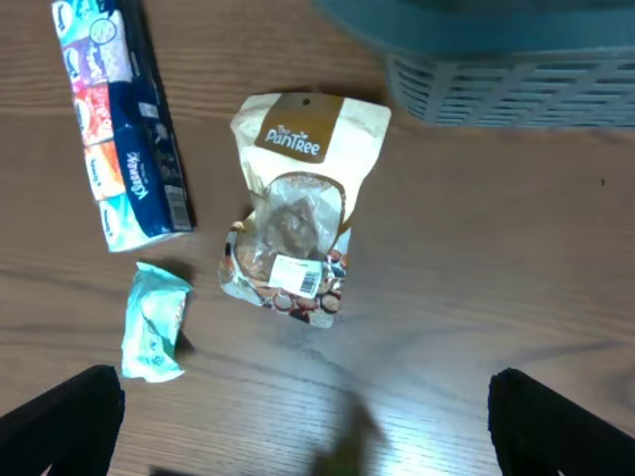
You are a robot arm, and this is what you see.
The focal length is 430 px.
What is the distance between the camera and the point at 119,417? About 95 millimeters.
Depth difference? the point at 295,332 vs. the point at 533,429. About 365 millimeters.
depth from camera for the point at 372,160 About 392 millimeters.
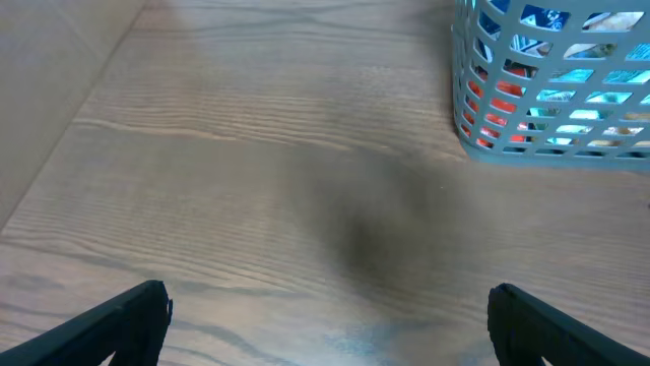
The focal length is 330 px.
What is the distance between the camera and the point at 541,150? About 360 millimeters.
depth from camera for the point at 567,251 About 331 millimeters.
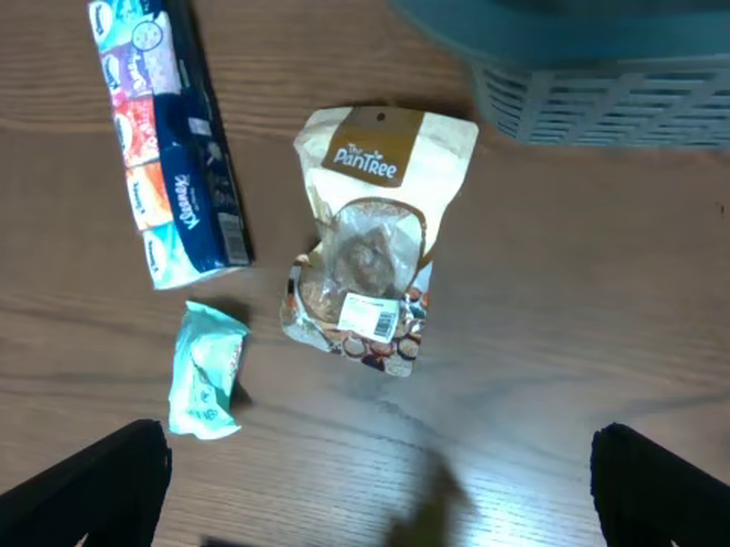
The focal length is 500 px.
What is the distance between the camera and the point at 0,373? About 527 millimeters.
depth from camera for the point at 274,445 About 463 millimeters.
